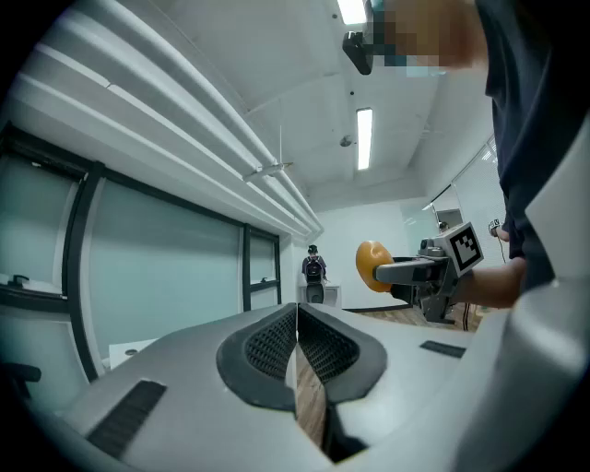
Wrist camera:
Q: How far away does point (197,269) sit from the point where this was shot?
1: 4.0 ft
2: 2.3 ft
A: 1
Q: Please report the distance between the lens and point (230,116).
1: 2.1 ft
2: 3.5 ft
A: 1
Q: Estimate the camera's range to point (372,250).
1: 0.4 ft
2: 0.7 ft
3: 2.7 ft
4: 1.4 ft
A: 2
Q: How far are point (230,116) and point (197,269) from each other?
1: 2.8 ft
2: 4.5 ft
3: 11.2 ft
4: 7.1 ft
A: 2
